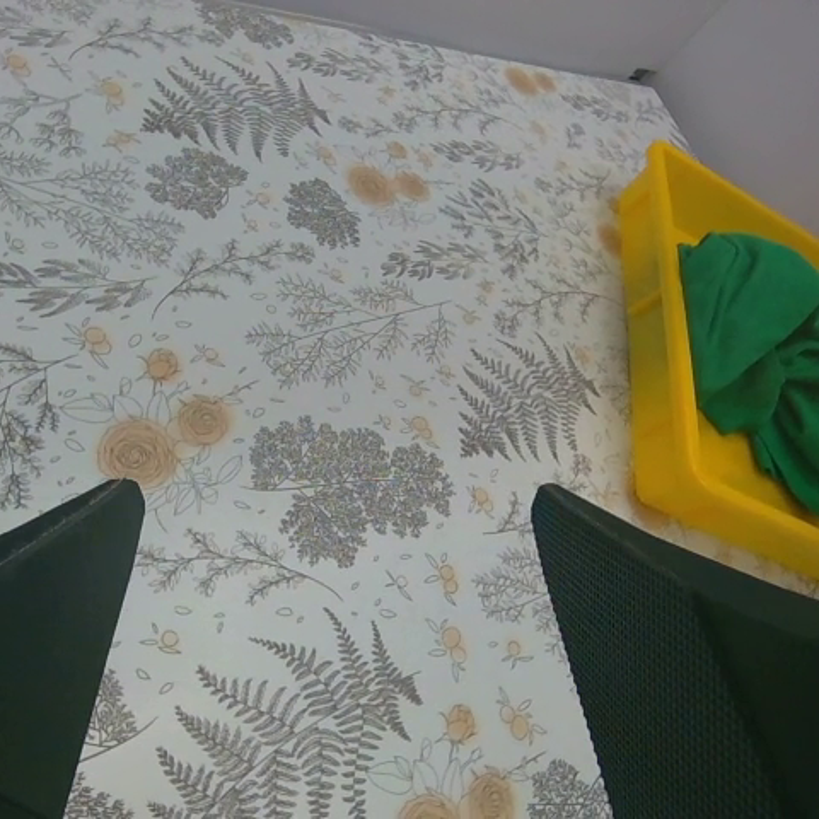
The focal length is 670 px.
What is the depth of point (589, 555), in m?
0.12
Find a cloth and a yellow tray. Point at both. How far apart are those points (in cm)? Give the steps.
Cloth: at (773, 379), depth ~ 53.3 cm
Yellow tray: at (698, 476), depth ~ 43.0 cm
Gap across the image ~ 13.6 cm
Depth gap = 53.3 - 43.0 = 10.3 cm
Distance = sqrt(gap across the image**2 + depth gap**2) = sqrt(13.6**2 + 10.3**2) = 17.1 cm
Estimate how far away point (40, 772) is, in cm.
10.2
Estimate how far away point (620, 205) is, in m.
0.64
